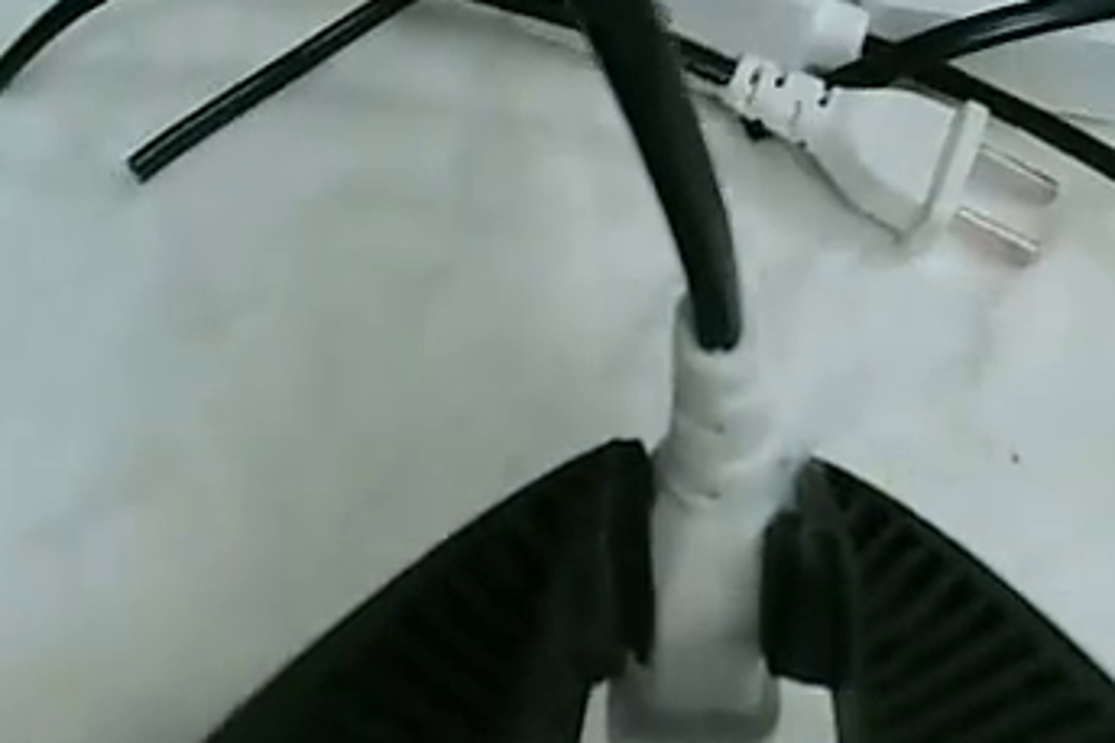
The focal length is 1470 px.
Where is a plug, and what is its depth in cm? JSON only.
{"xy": [905, 157], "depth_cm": 22.8}
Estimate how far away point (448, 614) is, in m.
0.106
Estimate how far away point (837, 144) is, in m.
0.228
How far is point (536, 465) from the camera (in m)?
0.201
